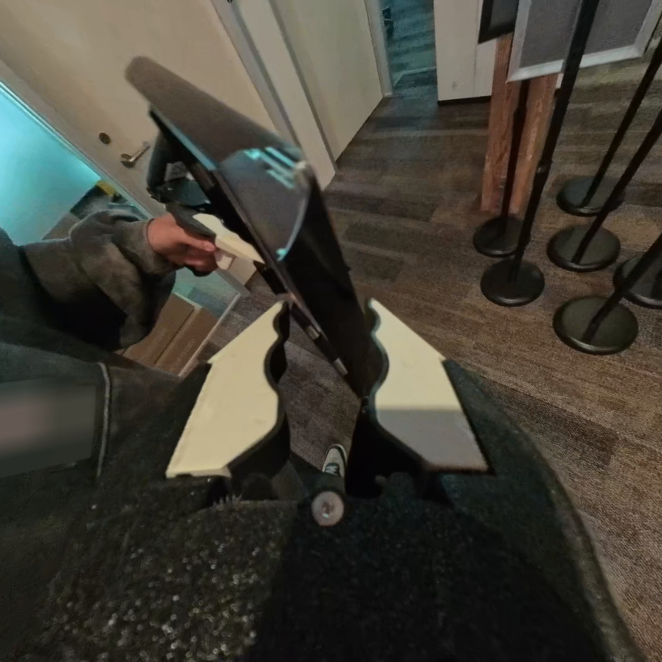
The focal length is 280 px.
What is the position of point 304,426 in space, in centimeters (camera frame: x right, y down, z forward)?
(-12.6, 46.3, 134.4)

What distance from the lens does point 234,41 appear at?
4.596 feet

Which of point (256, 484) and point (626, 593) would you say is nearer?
point (256, 484)

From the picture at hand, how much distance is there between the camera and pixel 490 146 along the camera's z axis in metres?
1.232

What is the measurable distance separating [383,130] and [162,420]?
2.734 metres

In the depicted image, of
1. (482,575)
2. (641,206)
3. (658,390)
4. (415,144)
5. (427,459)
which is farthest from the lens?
(415,144)

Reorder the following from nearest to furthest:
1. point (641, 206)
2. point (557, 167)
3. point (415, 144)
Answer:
point (641, 206) → point (557, 167) → point (415, 144)

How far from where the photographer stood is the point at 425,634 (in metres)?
0.038

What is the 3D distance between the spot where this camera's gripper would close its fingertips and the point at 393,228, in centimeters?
172.5

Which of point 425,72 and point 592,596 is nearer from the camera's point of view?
point 592,596

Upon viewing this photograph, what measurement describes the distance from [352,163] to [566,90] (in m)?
1.761

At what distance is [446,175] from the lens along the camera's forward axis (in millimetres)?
1744

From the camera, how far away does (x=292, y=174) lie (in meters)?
0.112

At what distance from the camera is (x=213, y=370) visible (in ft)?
0.293

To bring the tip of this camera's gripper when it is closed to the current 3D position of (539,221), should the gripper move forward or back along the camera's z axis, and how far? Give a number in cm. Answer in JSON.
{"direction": "forward", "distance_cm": 121.3}

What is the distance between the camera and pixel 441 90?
199.4 centimetres

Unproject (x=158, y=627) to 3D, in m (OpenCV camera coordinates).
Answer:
(-0.024, 0.041, 0.039)

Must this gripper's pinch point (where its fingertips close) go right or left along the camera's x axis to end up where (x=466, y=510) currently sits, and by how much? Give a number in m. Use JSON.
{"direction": "right", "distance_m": 0.027}

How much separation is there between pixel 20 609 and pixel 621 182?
1552mm

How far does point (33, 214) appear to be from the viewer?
1.104 metres

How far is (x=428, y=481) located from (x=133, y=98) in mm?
1779

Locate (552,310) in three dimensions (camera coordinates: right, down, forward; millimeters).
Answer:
(929, -86, 1167)

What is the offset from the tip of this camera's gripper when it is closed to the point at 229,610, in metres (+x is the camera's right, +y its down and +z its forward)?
(-0.014, 0.056, -0.112)

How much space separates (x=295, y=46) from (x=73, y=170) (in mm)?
1461

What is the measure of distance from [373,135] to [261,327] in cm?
268.0

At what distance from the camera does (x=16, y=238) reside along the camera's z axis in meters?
1.089

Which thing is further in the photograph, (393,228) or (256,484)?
(393,228)
